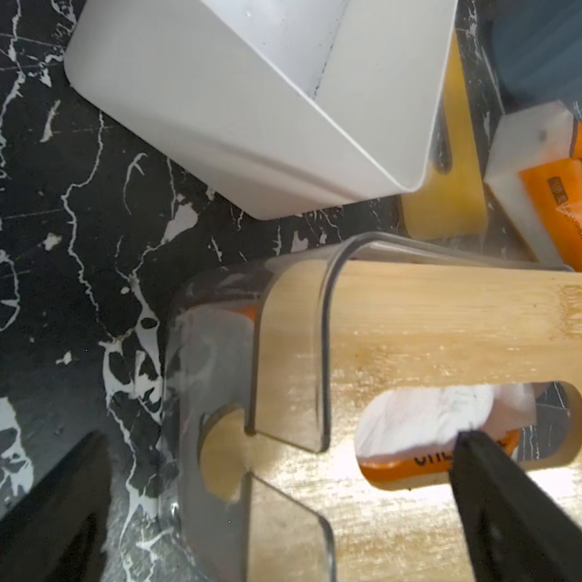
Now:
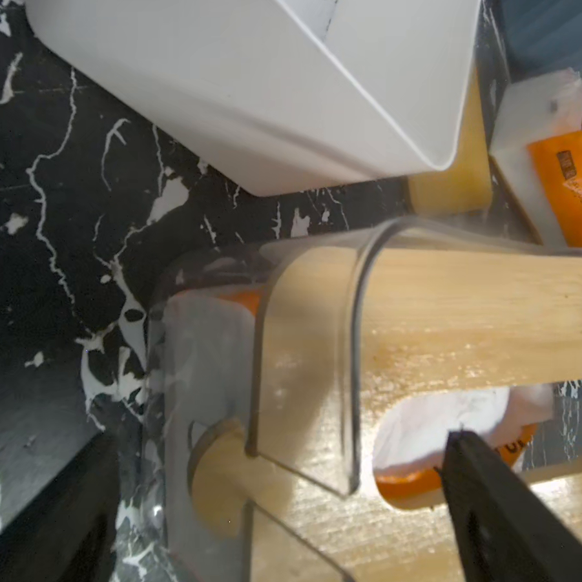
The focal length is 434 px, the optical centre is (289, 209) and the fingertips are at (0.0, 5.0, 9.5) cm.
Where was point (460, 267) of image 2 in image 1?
[432, 278]
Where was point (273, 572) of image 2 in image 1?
[265, 527]
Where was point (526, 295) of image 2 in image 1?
[496, 304]
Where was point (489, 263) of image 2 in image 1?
[460, 275]
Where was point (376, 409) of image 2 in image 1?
[358, 399]
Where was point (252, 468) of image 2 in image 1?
[251, 444]
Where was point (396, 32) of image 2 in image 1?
[379, 74]
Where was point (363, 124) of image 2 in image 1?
[342, 156]
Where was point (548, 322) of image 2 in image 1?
[518, 328]
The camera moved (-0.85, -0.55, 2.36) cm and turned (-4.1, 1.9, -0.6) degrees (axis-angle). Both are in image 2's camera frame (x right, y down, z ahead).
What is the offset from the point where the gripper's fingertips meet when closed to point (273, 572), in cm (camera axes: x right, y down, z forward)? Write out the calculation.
Match in image 1: (265, 527)
Lens distortion: small
Without the rotation = (265, 527) rotated by (4.1, -1.9, 0.6) degrees = (249, 482)
Shift in y = 482 - 572 = -90 px
Pixels from centre = 482 - 209 = 273 px
Depth = (focal length · move down - pixels from centre · move ahead) / shift = (434 · (-0.55) - 273 · 2.36) / (-90) = (-238.7 - 644.28) / (-90) = -882.98 / (-90) = 9.8 cm
Right of the camera ≈ -0.4 cm
Down from the camera ≈ 7.7 cm
From the fingertips = (right, down, depth) - fingertips = (-0.4, 7.7, 9.8) - (0.0, 5.0, 9.5) = (-0.4, 2.7, 0.3) cm
Between the fingers? no
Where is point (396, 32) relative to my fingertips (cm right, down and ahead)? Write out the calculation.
Match in image 1: (379, 74)
Lens distortion: small
Without the rotation = (379, 74) rotated by (4.1, -1.9, 0.6) degrees = (368, 41)
Shift in x = 368 - 396 = -28 px
Pixels from centre = 368 - 289 = 79 px
Depth = (focal length · move right - pixels from centre · move ahead) / shift = (434 · (-0.85) - 79 · 2.36) / (-28) = (-368.9 - 186.44) / (-28) = -555.34 / (-28) = 19.8 cm
Right of the camera ≈ 4.9 cm
Down from the camera ≈ -7.6 cm
From the fingertips = (right, down, depth) - fingertips = (4.9, -7.6, 19.8) - (0.0, 5.0, 9.5) = (4.9, -12.6, 10.3) cm
Between the fingers? no
